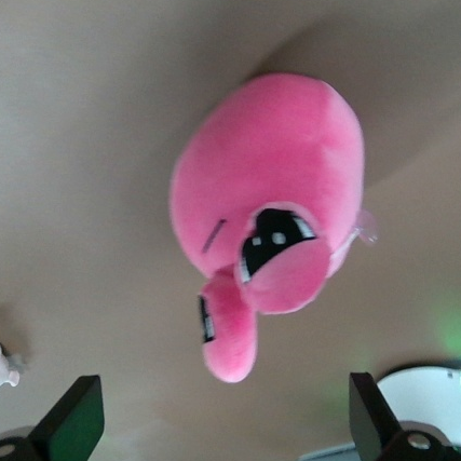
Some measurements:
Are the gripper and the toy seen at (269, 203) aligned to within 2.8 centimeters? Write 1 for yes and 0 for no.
0

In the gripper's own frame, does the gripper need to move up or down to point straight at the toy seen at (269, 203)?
up

